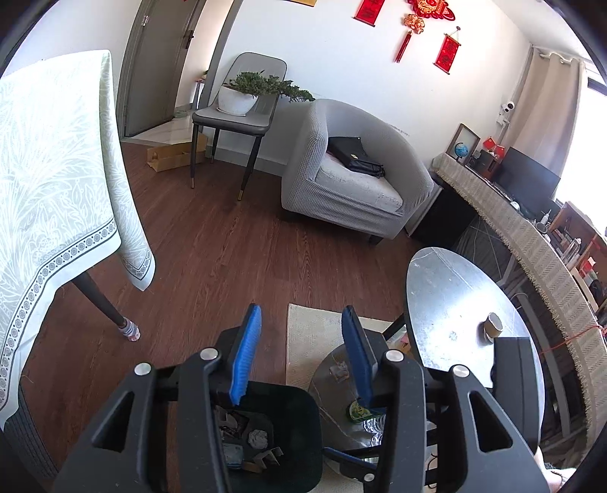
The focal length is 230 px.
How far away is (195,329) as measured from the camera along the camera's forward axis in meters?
0.66

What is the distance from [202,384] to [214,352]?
0.02 meters

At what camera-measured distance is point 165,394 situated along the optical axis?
0.202 feet

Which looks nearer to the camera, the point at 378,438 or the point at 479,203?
the point at 378,438

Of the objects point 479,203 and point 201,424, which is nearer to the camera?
point 201,424

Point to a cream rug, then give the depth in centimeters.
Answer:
(307, 334), 79.4 centimeters

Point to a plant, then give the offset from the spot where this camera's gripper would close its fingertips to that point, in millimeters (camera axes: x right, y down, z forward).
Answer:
(235,114), offset (-357, -780, 946)

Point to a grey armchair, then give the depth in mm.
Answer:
(353, 182), 1042 mm

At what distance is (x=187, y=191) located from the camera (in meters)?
1.17

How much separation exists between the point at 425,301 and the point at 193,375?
32.1 cm

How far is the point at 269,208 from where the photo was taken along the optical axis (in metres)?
1.31

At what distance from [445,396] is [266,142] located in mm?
1664

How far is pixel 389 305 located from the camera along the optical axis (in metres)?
1.05

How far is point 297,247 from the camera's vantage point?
113.1cm

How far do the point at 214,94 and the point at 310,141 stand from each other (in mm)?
942

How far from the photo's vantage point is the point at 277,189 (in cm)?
150.5

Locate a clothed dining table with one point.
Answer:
(57, 182)

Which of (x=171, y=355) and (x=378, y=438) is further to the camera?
(x=171, y=355)

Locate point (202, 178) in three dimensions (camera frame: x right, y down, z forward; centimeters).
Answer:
(-61.7, -45.8, 131.8)

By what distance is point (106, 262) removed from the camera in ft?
2.22

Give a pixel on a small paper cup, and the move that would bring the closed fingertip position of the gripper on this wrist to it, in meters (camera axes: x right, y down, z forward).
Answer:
(492, 324), offset (0.326, 0.091, 0.152)

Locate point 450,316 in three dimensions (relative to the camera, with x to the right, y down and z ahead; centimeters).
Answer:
(22.7, 10.0, 29.4)

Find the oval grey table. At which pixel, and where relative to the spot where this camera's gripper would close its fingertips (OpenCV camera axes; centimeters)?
(452,296), offset (26.0, 4.3, 20.6)
